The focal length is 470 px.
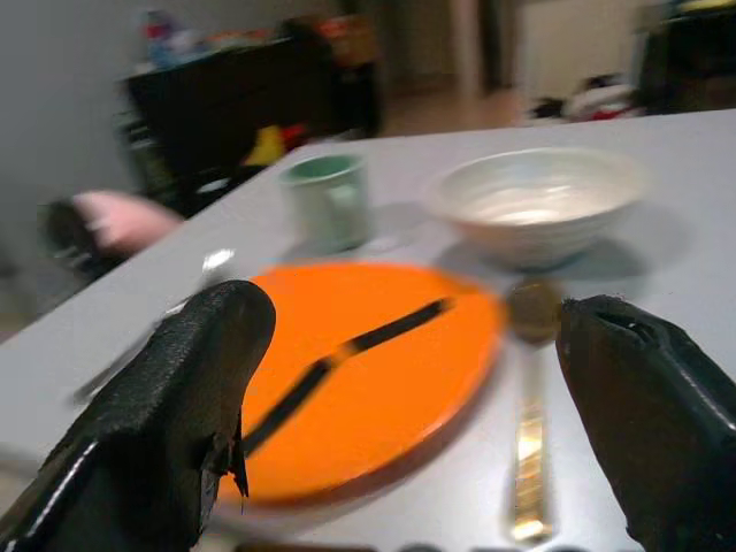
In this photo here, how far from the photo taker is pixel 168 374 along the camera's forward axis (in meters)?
0.064

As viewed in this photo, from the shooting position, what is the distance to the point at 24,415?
0.347 m

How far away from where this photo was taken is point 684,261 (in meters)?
0.364

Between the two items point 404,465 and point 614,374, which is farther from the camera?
point 404,465

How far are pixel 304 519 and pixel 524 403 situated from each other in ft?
0.445

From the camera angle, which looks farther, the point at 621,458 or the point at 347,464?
the point at 347,464

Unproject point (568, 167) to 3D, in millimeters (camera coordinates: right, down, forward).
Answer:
(176, -96, 419)

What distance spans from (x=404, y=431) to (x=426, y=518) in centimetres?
4.6

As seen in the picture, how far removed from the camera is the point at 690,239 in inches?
15.19

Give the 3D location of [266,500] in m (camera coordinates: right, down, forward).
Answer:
(-0.053, 0.113, 0.237)

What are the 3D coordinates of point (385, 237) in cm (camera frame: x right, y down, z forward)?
(1.5, -4.0, 49.3)

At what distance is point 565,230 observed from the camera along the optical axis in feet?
1.055

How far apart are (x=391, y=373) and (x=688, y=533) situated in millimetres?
243

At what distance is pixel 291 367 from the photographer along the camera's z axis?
12.90 inches

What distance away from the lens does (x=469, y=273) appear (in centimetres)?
40.1

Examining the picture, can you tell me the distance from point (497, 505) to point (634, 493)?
0.164 m

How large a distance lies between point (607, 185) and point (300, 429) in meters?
0.299

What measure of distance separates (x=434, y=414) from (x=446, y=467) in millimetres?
29

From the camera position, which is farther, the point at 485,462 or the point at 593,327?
the point at 485,462

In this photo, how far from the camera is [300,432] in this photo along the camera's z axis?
27.4 centimetres

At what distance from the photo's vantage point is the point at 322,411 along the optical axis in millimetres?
288

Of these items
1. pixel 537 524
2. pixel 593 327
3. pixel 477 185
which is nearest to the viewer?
pixel 593 327

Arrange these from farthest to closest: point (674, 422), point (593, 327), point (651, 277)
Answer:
1. point (651, 277)
2. point (593, 327)
3. point (674, 422)
